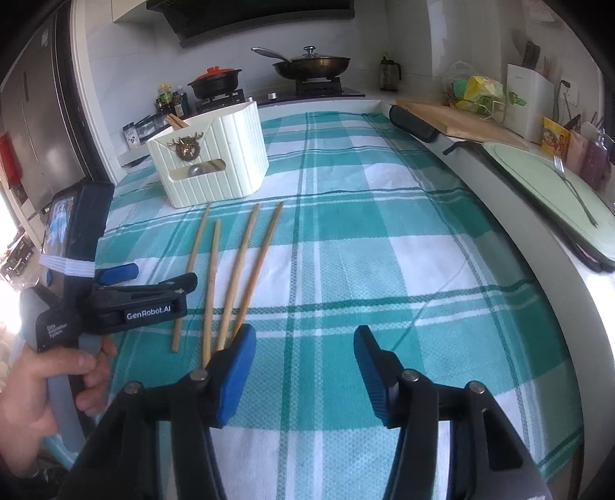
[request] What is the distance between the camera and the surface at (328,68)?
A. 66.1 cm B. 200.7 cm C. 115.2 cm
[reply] A
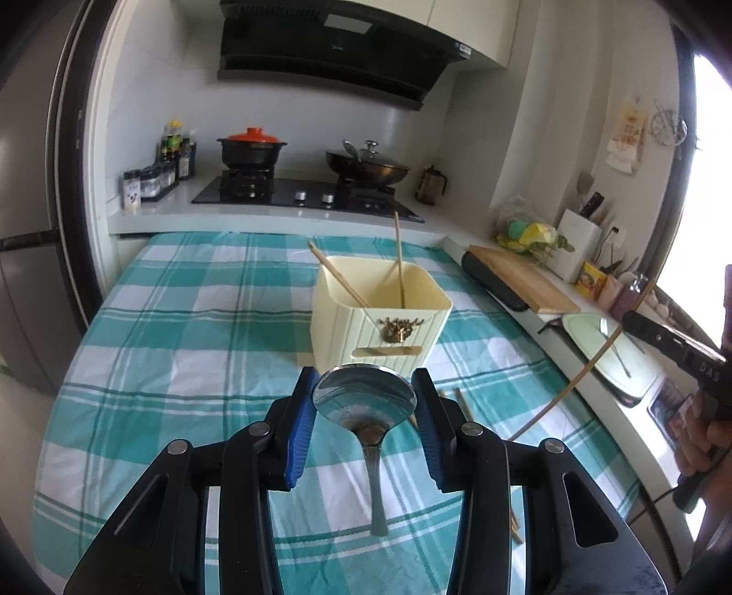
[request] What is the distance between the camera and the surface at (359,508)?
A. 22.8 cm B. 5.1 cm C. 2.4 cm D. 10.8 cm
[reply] A
